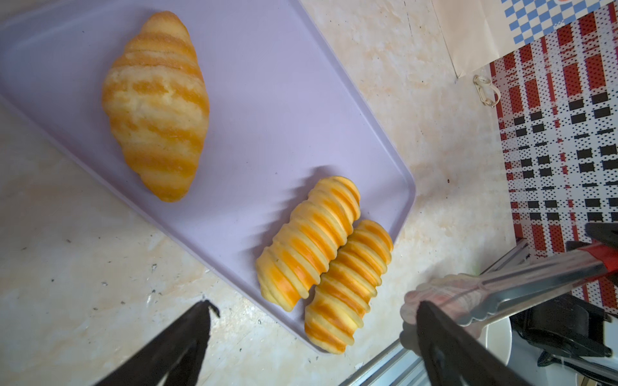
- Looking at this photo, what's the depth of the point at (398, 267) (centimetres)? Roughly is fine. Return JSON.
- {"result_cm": 33}
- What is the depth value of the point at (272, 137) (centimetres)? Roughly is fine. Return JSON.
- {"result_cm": 24}
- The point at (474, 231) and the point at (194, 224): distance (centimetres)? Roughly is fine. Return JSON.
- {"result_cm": 53}
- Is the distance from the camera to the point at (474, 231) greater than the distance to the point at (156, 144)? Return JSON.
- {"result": true}
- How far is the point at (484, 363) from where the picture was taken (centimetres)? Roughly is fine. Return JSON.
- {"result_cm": 6}
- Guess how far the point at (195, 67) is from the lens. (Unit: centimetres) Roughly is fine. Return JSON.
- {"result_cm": 18}
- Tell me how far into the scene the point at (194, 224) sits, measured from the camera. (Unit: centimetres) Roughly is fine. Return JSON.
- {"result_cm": 19}
